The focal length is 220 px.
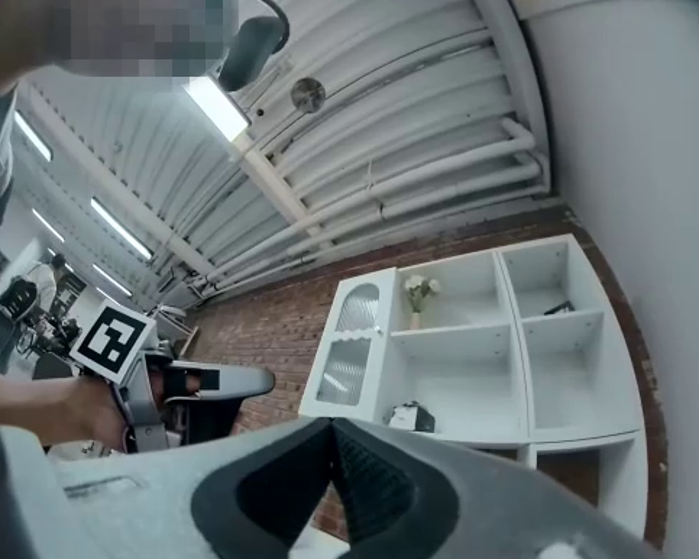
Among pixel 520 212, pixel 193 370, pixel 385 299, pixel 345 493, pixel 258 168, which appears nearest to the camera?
pixel 345 493

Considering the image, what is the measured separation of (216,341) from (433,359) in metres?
2.47

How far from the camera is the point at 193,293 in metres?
3.24

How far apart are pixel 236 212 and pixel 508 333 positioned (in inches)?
102.85

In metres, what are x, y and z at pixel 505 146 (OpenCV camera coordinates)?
(0.831, -0.720, 0.965)

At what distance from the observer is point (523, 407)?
1.335 feet

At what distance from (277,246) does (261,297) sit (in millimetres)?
711

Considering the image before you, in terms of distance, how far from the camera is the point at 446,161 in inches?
44.98

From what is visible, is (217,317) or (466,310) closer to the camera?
(466,310)

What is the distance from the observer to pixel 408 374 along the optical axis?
858mm

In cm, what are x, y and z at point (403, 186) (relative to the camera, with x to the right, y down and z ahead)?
(33.0, -57.6, 130.3)

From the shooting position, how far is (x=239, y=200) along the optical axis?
7.042 ft

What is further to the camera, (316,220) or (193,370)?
(316,220)

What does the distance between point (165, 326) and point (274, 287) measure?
2.02 metres

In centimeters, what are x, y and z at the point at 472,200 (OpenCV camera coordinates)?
(77.5, -50.8, 127.9)

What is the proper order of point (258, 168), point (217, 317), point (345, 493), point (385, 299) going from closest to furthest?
point (345, 493), point (385, 299), point (258, 168), point (217, 317)

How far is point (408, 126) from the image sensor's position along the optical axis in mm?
1376

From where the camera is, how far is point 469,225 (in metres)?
1.40

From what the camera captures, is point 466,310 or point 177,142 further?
point 177,142

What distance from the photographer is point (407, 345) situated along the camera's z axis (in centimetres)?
78.4

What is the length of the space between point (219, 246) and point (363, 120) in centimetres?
248.8

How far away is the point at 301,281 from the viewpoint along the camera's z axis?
2.07 m

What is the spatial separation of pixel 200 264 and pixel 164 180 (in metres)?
1.39
